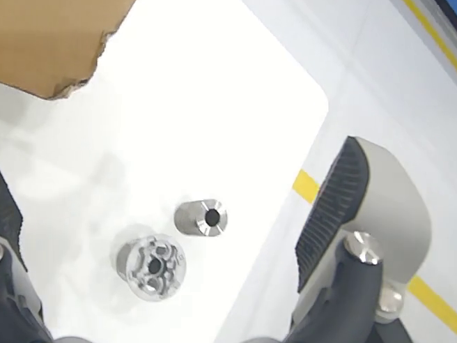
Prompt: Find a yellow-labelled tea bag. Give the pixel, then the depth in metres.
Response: The camera can't see the yellow-labelled tea bag from here.

Prompt: Where in the image do you see a short cylinder, and how far from the camera (in metres)?
Response: (201, 216), 0.326 m

